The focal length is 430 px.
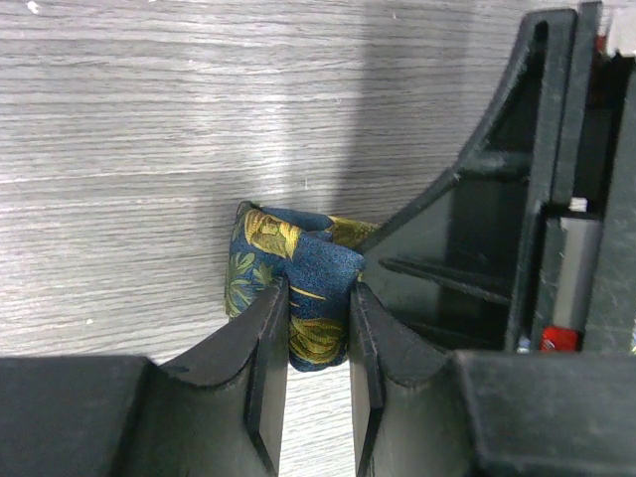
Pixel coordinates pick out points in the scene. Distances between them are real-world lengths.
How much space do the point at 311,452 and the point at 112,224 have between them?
13.9 centimetres

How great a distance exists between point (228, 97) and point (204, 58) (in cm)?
1.6

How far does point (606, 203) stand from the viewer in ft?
0.33

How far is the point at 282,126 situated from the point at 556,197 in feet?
0.34

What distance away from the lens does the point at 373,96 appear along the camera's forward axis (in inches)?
7.03

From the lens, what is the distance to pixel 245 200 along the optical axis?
17.0 cm

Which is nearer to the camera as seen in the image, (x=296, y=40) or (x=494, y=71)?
(x=296, y=40)

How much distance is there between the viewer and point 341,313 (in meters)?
0.14

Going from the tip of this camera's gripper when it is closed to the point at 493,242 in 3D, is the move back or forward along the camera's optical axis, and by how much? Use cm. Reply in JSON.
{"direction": "back", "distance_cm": 1.9}

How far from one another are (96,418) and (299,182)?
14.8 cm

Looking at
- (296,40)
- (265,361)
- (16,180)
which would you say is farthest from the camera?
(296,40)

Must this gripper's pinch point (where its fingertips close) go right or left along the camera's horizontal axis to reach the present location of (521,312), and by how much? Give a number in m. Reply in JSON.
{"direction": "right", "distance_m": 0.056}

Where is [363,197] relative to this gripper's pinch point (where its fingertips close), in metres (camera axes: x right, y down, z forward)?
(0.020, -0.037, 0.037)

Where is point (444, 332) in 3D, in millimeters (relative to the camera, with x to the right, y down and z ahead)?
(42, 31, 143)

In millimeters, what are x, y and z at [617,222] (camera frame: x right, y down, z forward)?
(67, -4, 95)

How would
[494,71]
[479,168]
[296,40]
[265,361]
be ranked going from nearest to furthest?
1. [265,361]
2. [479,168]
3. [296,40]
4. [494,71]

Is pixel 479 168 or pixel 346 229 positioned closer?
pixel 479 168

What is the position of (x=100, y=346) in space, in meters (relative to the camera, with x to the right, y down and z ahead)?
(-0.083, 0.041, 0.163)

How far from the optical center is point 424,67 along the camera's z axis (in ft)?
0.60

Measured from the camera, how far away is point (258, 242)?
0.487ft

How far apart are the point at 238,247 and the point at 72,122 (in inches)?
2.77

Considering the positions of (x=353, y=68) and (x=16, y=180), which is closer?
(x=16, y=180)

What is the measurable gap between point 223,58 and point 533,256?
124mm

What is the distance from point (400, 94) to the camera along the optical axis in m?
0.18

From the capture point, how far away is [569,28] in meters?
0.10

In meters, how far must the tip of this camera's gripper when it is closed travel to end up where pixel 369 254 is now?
0.02

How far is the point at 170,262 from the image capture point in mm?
166
